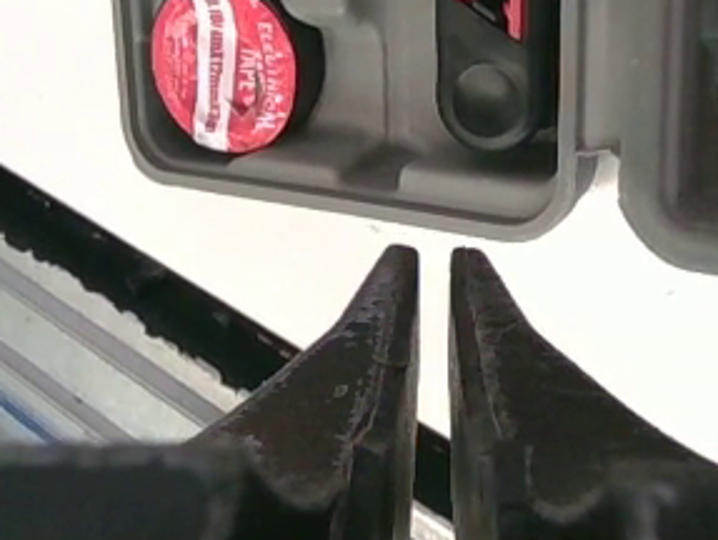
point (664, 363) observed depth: 8.1 in
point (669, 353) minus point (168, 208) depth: -3.1 in
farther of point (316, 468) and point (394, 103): Point (394, 103)
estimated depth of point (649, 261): 7.9 in
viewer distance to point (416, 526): 10.0 in
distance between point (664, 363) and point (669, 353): 0.1 in
